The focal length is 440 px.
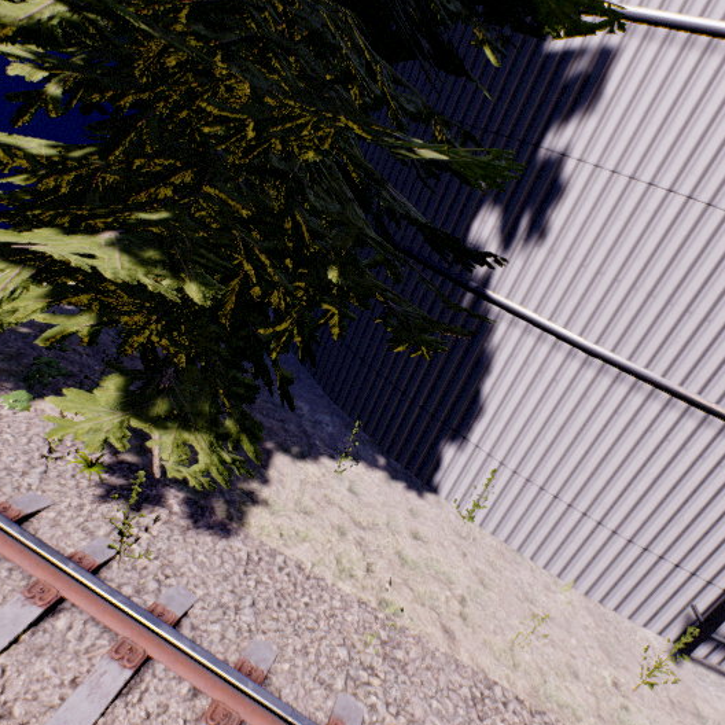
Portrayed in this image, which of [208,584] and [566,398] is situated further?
[566,398]

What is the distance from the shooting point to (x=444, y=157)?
4300 mm

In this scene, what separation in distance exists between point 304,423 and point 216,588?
2.96 m

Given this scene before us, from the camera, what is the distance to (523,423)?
5421 millimetres

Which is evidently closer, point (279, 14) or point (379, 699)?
point (379, 699)

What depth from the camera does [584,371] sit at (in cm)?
495

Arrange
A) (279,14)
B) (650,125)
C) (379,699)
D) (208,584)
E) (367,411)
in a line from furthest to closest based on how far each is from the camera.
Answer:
(367,411), (279,14), (650,125), (208,584), (379,699)

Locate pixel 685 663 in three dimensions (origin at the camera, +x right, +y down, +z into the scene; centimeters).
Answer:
(379, 351, 519)

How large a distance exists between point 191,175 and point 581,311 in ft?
15.8

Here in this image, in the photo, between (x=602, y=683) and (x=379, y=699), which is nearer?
(x=379, y=699)

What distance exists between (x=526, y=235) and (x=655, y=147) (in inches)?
57.0

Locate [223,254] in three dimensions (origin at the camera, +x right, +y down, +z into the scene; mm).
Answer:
(-1600, -1252, 5061)

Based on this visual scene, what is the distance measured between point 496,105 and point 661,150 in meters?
1.91

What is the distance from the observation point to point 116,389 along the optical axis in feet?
14.1

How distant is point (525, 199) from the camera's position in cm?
499

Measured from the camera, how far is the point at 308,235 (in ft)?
19.2

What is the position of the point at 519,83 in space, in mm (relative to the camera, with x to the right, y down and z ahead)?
(1825, -3244, 4919)

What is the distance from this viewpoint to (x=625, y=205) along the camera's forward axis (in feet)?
14.6

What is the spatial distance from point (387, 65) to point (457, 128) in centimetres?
139

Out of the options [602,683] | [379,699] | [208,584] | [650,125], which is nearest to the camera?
[379,699]

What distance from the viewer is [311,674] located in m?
3.48

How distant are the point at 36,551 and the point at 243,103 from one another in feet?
13.3

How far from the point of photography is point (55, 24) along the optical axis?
361 cm
